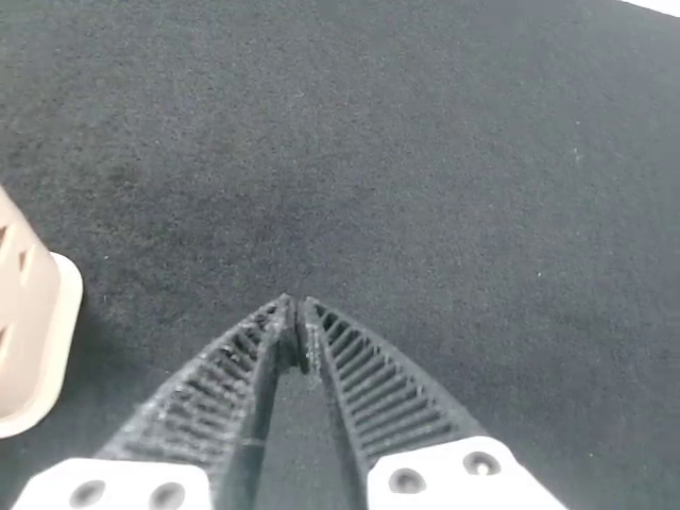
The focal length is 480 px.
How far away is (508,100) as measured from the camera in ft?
0.93

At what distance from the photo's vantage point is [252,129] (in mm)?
250

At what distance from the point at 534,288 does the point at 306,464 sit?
0.13 metres

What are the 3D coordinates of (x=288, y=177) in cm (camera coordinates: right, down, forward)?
(-2.3, -3.5, 24.0)

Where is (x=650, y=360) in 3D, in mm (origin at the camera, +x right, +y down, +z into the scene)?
(147, 52, 224)

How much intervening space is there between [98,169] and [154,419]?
17.4 centimetres

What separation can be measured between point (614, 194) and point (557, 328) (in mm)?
92

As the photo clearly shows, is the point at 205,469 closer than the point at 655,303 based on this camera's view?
Yes

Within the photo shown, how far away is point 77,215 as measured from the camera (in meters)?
0.22

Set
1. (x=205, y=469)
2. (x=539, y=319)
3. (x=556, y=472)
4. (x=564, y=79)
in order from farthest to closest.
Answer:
(x=564, y=79) → (x=539, y=319) → (x=556, y=472) → (x=205, y=469)

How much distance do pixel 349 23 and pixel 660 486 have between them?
0.931ft

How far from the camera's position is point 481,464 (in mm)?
79

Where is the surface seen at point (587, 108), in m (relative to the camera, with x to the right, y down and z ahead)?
(0.151, -0.083, 0.289)

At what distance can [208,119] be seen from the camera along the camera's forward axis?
249 millimetres

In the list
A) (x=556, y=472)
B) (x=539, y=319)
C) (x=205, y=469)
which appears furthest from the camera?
(x=539, y=319)

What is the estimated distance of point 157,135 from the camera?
241 millimetres

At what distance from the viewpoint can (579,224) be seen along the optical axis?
0.25 m

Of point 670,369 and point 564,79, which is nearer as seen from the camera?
point 670,369

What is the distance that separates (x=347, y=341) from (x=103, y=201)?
0.16 meters

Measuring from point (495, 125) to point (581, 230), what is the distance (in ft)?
0.24

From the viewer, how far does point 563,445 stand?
201mm

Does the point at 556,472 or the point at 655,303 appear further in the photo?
the point at 655,303

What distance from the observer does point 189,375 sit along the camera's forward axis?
99 millimetres
